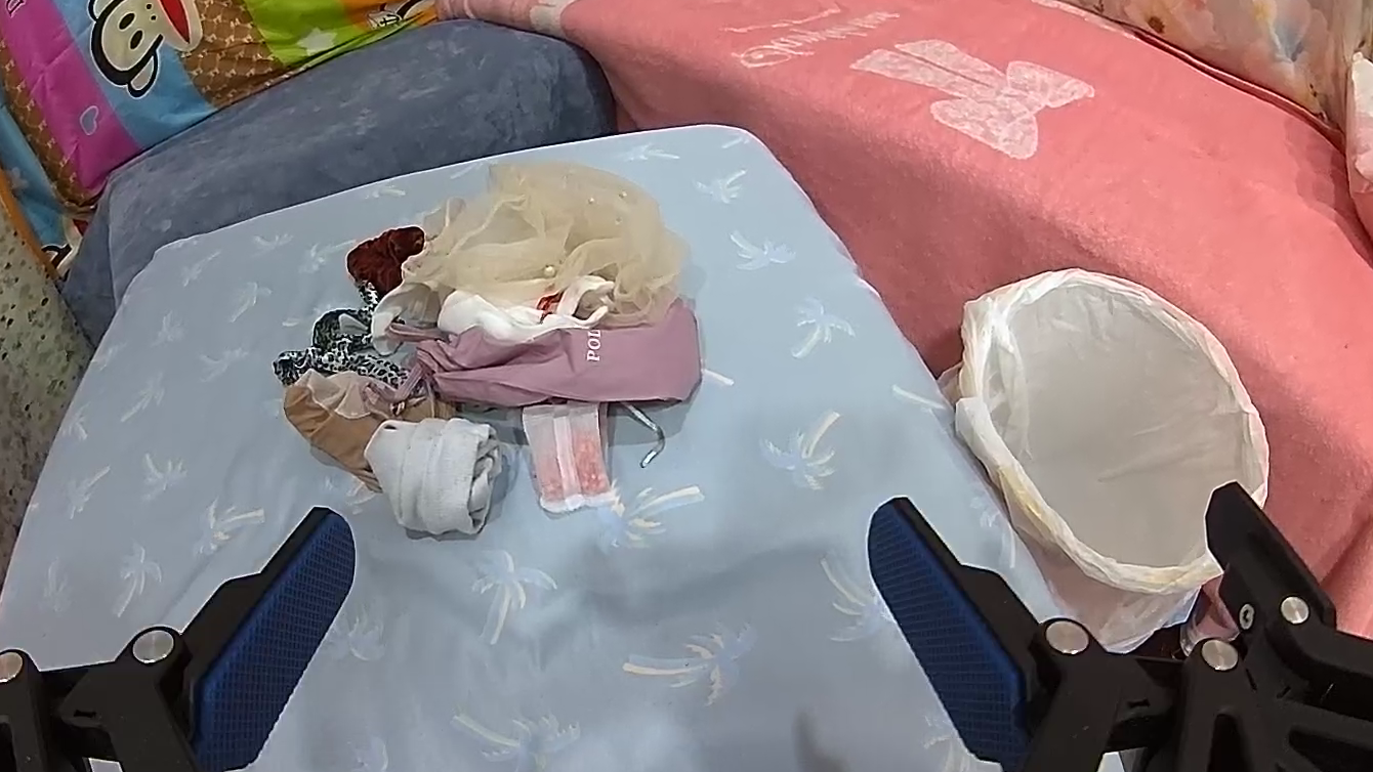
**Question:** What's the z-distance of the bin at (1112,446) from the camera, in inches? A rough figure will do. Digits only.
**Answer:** 16

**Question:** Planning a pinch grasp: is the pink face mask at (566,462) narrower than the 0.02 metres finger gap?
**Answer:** No

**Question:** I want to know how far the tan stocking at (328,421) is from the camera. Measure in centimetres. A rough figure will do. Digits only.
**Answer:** 33

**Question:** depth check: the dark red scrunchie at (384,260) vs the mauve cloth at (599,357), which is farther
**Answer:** dark red scrunchie

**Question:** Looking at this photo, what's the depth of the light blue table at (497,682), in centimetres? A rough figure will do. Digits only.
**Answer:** 25

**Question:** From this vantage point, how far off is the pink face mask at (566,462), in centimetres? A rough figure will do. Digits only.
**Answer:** 31

